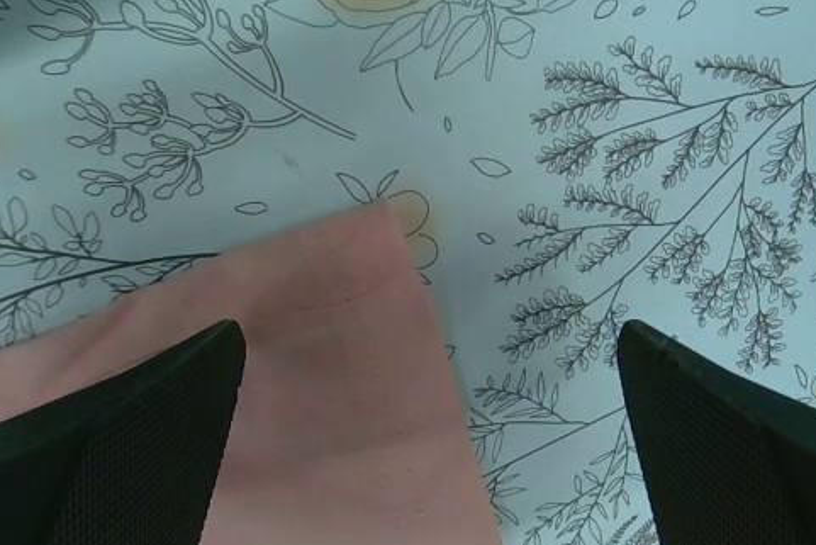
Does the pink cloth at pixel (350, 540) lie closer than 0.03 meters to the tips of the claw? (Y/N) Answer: N
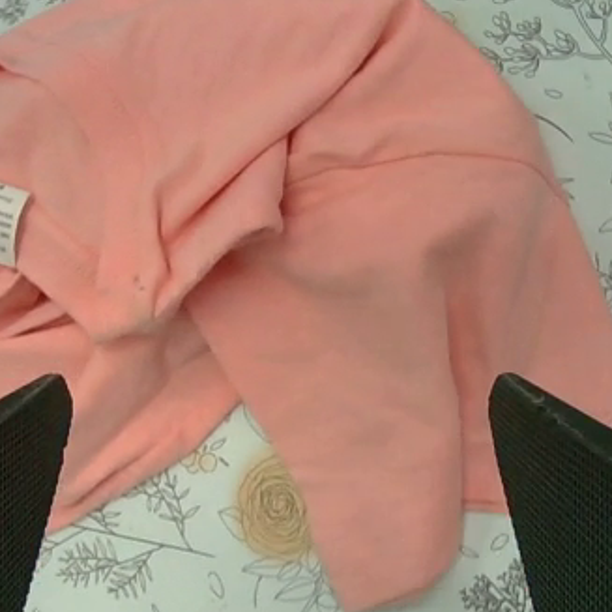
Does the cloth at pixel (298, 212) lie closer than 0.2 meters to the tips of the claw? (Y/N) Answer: Y
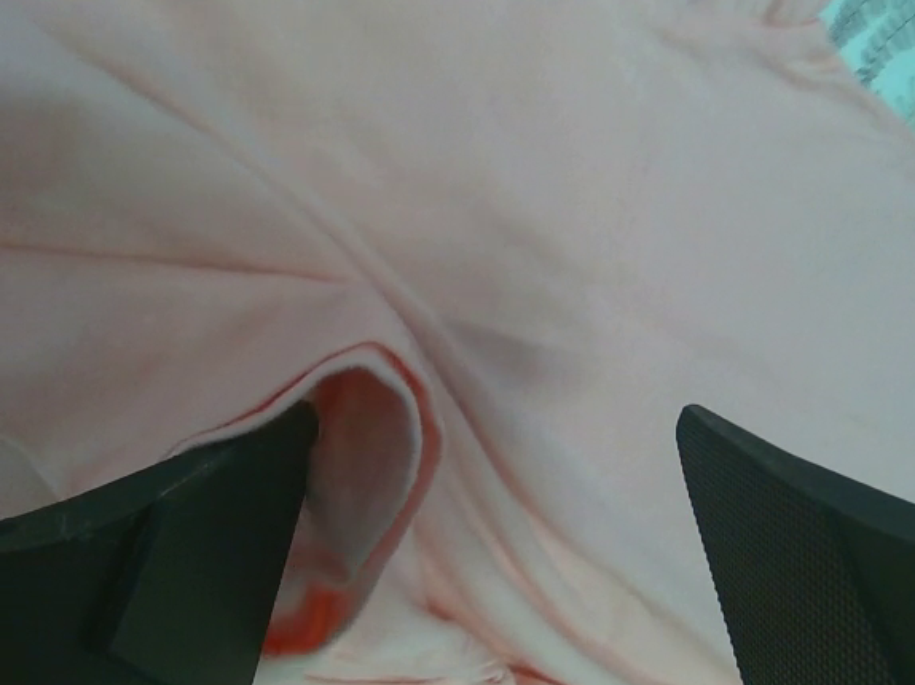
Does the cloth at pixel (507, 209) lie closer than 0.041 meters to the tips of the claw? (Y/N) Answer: N
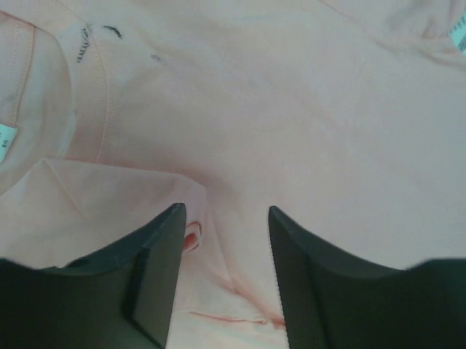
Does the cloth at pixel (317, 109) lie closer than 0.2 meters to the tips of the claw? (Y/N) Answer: Y
